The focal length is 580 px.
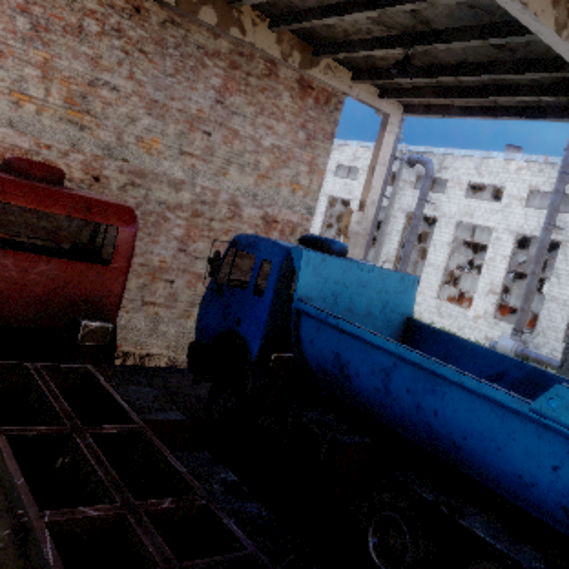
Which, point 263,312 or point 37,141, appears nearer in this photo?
point 263,312

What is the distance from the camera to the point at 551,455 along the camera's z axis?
18.5 feet

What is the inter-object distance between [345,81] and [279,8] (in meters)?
2.71

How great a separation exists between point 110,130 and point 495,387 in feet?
31.5

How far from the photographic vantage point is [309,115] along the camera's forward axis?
48.9 ft

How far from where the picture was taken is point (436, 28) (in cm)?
1043

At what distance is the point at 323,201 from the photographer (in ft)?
154

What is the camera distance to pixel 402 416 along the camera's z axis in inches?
302

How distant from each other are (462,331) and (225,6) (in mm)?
26268

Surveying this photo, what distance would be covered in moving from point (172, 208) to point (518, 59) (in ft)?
26.1

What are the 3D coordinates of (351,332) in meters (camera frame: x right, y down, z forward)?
(0.99, 0.67, 8.17)

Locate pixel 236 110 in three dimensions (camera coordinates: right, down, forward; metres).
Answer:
(-1.02, -4.08, 13.84)

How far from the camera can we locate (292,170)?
49.3ft

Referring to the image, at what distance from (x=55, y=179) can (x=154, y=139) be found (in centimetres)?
444

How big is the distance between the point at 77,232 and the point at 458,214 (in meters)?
27.7

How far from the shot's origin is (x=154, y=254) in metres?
13.6

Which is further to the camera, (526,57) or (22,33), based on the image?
(22,33)

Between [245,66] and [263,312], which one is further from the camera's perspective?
[245,66]

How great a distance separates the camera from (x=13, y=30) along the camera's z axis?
11233mm

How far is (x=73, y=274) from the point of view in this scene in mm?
8914

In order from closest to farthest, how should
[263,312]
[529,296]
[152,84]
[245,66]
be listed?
[263,312] < [152,84] < [245,66] < [529,296]

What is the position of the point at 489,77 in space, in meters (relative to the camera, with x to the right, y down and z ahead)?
(4.07, -4.08, 10.97)

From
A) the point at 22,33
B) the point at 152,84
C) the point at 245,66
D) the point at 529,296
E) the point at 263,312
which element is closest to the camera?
the point at 263,312
